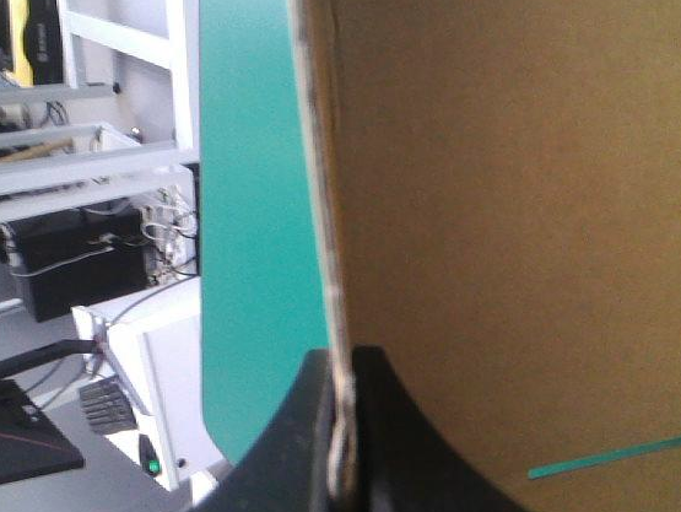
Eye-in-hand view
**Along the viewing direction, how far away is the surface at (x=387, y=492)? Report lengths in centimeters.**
7.2 centimeters from the camera.

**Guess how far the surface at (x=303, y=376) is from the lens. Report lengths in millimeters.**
Looks like 104 millimeters.

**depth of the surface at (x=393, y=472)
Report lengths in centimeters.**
7.6 centimeters, roughly.

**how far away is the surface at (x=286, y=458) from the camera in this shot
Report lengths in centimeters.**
It's 8.0 centimeters away.

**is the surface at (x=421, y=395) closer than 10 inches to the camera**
yes

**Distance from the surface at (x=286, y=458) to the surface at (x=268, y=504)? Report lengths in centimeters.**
About 1.1 centimeters.

